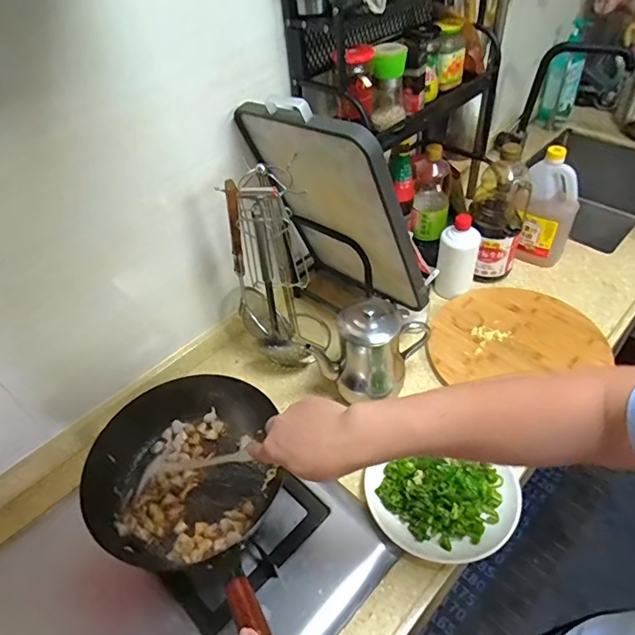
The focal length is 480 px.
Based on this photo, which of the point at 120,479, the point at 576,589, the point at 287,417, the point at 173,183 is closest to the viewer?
the point at 287,417

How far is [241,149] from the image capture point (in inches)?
30.99

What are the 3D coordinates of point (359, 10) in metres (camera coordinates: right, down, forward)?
(0.058, -0.428, 0.668)

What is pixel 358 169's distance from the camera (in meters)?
0.629

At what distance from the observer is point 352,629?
24.24 inches

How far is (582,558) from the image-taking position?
132.3cm

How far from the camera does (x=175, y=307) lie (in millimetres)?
984

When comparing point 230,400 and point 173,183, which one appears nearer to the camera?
point 230,400

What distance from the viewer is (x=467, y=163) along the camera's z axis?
3.947 feet

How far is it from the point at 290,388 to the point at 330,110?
512mm

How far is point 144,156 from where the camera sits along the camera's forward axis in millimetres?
776

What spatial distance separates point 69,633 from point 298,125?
74.6 cm

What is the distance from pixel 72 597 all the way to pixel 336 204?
68.4cm

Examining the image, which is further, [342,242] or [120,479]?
[342,242]

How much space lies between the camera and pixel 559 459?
0.406m

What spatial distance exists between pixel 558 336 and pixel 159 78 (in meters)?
0.805

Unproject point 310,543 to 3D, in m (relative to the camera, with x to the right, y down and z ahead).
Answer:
(-0.011, 0.328, 0.696)

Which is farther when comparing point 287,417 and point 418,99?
point 418,99

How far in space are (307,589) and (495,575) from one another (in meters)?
0.936

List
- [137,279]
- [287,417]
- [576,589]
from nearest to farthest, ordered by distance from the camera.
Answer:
1. [287,417]
2. [137,279]
3. [576,589]

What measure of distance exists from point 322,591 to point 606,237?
4.545ft

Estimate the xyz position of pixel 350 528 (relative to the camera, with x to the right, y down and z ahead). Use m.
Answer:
(0.048, 0.310, 0.706)

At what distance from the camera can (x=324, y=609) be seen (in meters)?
0.624
